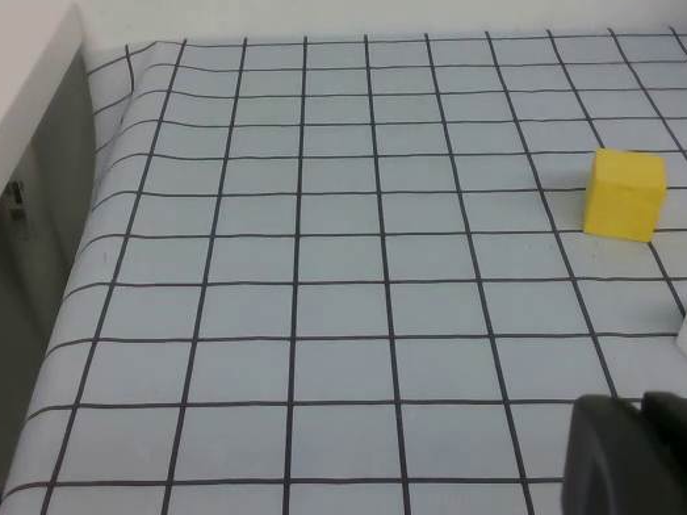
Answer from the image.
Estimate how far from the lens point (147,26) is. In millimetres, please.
691 millimetres
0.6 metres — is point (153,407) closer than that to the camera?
yes
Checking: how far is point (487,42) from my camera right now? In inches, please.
27 inches
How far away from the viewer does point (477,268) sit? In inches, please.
18 inches
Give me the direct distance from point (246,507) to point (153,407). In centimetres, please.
7 centimetres
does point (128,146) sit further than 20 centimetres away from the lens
yes
